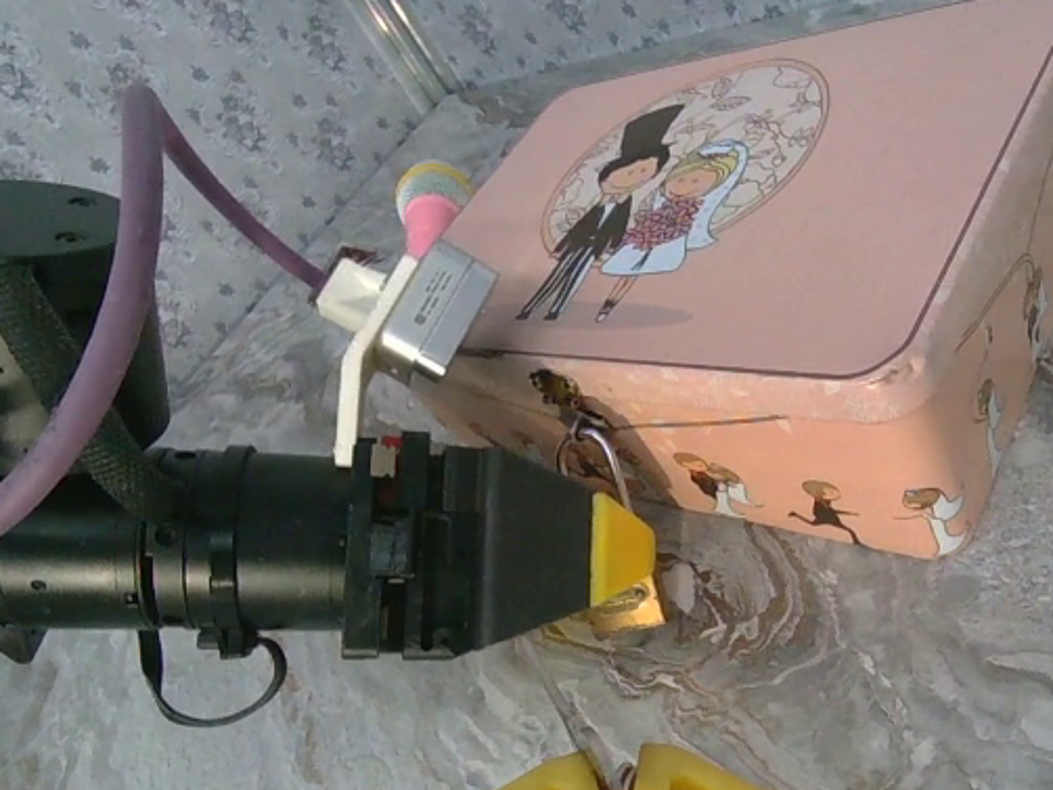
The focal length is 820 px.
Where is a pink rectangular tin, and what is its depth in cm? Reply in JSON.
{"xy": [781, 260], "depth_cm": 24.4}
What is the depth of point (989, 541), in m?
0.252
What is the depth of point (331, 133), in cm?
76.7
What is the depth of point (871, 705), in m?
0.239
